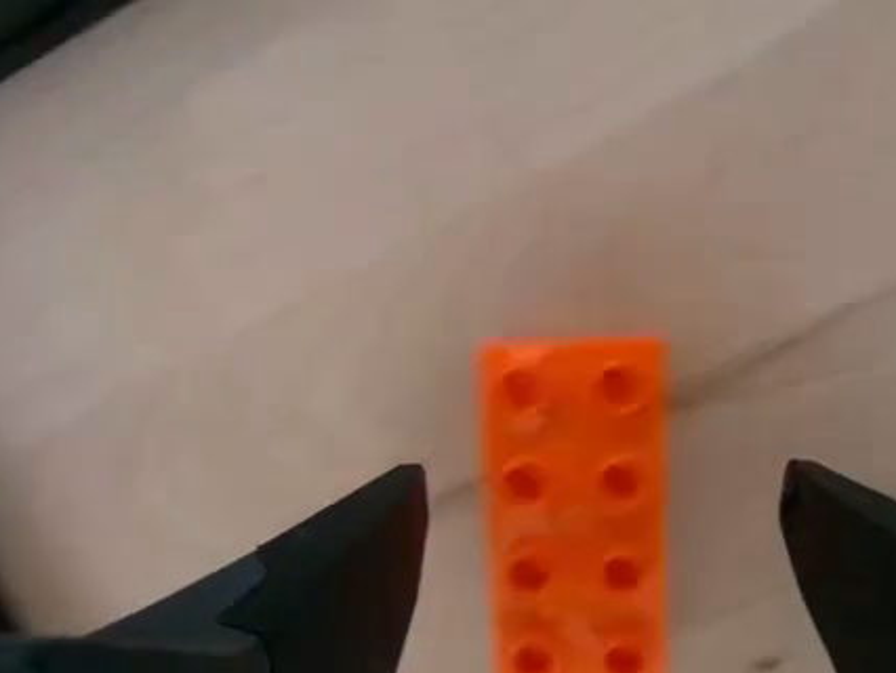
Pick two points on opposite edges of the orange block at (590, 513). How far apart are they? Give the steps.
Physical size ~ 3.1 cm
Endpoints: (486, 513), (665, 513)
Size in the image = 665 - 486 = 179 px
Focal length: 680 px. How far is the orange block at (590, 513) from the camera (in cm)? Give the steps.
Depth = focal length * physical size / size in the image = 680 * 3.1 / 179 = 11.8 cm
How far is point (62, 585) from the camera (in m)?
0.158
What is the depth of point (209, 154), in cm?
14.1
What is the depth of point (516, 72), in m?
0.133
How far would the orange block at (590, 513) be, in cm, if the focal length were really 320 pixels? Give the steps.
Depth = focal length * physical size / size in the image = 320 * 3.1 / 179 = 5.5 cm
